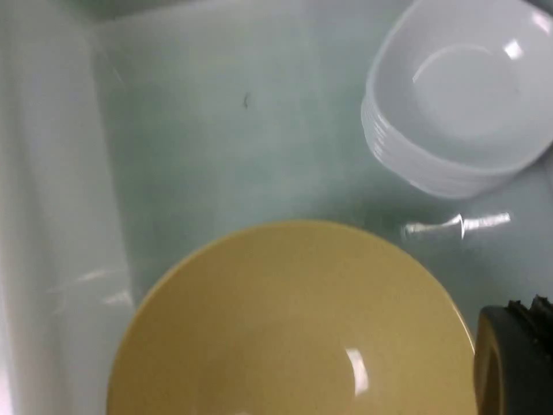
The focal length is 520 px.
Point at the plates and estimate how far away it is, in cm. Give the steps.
Pixel: (470, 91)
Edges: (385, 39), (551, 144)
Apparent size = √((551 − 385)² + (144 − 39)²) = 196 px
Physical size ≈ 12.4 cm
Depth = focal length × physical size ÷ apparent size = 520 × 12.4 ÷ 196 = 32.9 cm
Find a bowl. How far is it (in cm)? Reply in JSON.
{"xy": [281, 323], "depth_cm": 35.9}
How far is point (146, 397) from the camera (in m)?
0.313
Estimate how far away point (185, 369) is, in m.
0.332
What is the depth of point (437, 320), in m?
0.321
